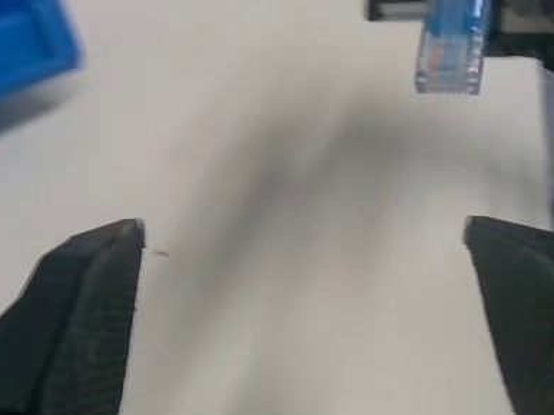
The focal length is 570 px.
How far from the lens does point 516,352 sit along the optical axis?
0.279 feet

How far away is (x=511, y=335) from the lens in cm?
8.7

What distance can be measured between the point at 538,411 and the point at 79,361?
0.061m

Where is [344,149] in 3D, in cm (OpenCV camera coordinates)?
(3.3, -2.9, 28.4)

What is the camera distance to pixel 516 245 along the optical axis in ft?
0.281

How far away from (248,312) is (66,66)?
4.69 inches

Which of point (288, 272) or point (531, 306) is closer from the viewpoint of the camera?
point (531, 306)

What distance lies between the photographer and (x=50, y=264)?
7.7cm

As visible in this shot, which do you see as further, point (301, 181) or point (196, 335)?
point (301, 181)

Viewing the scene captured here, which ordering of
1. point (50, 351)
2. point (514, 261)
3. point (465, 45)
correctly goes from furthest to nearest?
point (465, 45) → point (514, 261) → point (50, 351)

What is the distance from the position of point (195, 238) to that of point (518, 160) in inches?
9.44

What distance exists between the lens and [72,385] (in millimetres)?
65

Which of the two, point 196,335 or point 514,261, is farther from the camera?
point 196,335

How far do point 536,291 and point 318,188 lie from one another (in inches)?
6.92

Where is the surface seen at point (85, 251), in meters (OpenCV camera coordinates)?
(-0.027, 0.006, 0.080)

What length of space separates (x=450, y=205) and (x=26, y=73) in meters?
0.202

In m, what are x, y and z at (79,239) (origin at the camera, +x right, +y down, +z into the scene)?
(-0.031, 0.005, 0.089)

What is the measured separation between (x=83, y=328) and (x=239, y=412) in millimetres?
101

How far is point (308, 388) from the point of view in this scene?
0.571 feet

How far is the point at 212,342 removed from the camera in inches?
6.79

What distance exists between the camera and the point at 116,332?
0.267 ft

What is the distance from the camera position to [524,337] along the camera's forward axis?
82mm

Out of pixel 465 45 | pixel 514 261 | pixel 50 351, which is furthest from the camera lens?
pixel 465 45
